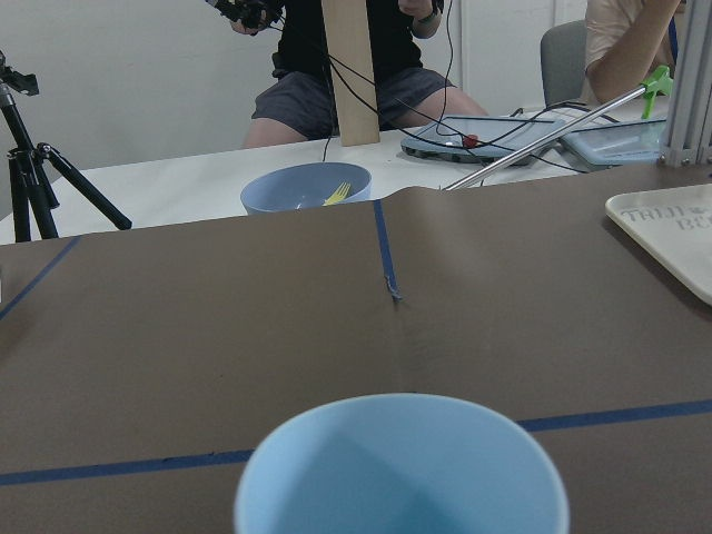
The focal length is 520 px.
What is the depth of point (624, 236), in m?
0.52
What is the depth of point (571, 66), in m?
1.64
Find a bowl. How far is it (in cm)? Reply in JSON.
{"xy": [300, 186], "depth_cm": 83.7}
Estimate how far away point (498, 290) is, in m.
0.46
